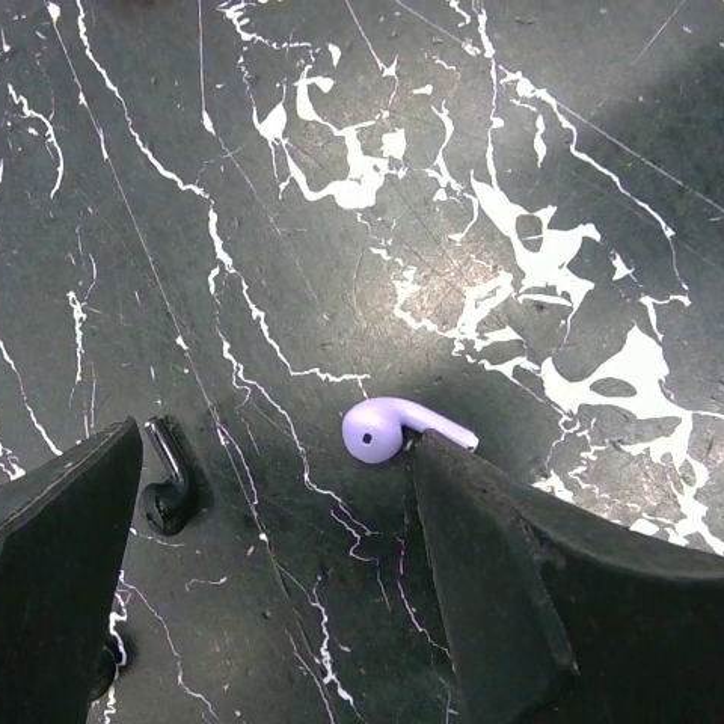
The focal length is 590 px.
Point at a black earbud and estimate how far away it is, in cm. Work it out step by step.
Pixel: (169, 501)
Edges: (168, 421), (168, 534)
Size in pixels = 534 - 421 = 113 px
Actual size ≈ 3.1 cm
Depth = focal length · actual size / size in pixels = 590 · 3.1 / 113 = 16.2 cm
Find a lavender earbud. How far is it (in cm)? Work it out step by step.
Pixel: (374, 423)
Edges: (342, 435), (450, 420)
Size in pixels = √((450 - 342)² + (435 - 420)²) = 109 px
Actual size ≈ 2.7 cm
Depth = focal length · actual size / size in pixels = 590 · 2.7 / 109 = 14.6 cm
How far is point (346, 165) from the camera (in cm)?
15.7
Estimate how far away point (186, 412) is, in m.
0.169
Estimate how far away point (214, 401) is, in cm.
16.6
